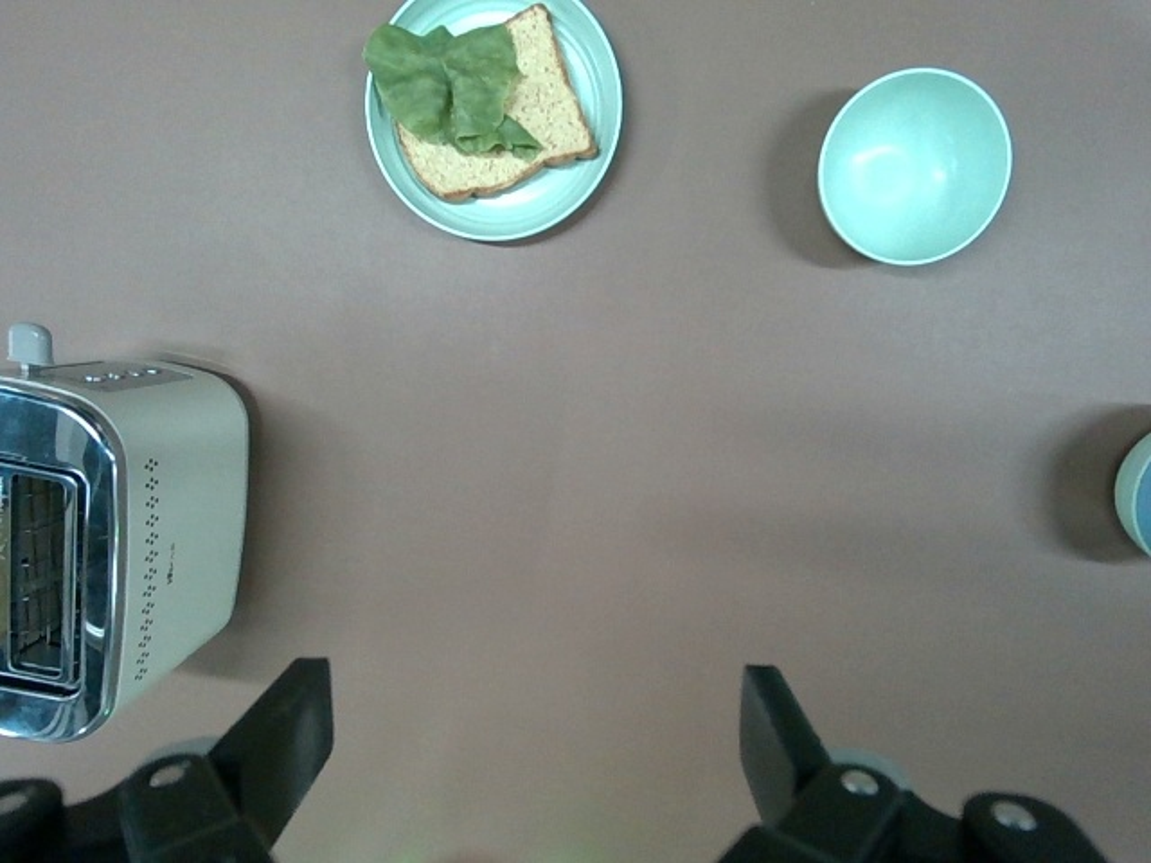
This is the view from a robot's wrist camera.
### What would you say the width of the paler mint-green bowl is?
about 5.3 inches

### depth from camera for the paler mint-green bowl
about 21.1 inches

